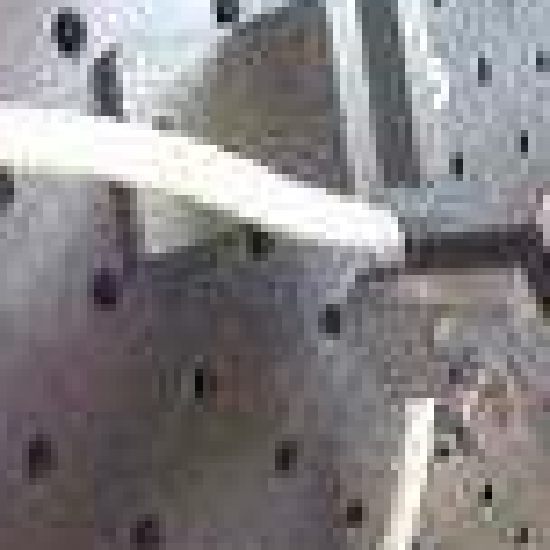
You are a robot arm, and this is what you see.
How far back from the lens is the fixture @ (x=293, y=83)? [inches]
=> 5.2
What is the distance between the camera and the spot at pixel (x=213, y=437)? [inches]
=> 5.7
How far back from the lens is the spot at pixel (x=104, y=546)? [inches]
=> 5.1
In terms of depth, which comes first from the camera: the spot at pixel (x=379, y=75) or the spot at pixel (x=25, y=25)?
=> spot at pixel (x=25, y=25)
